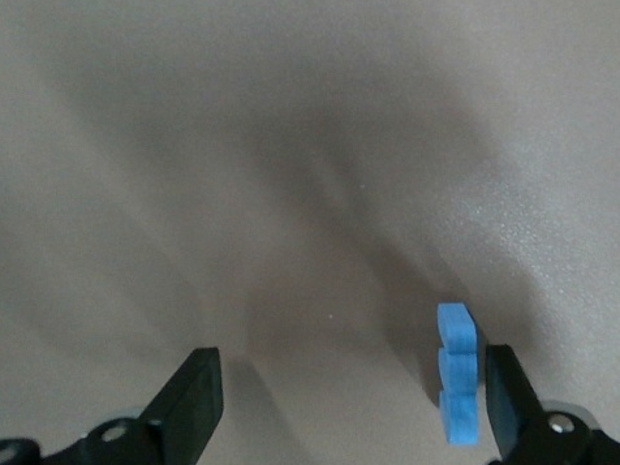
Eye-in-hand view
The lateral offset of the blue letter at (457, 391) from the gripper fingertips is 29 millimetres to the right.
